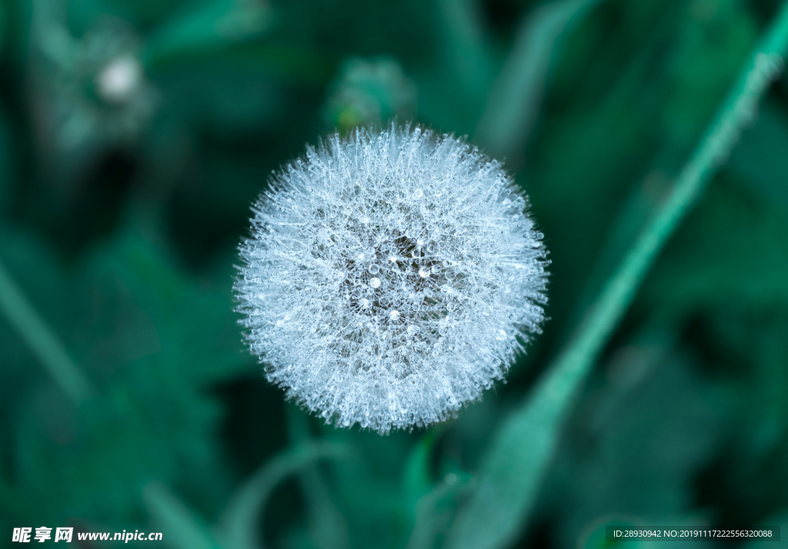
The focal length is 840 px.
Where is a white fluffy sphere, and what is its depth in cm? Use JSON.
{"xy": [391, 277], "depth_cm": 10.8}
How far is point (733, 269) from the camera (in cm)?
15.9
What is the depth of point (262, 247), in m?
0.110
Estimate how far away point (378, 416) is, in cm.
10.4
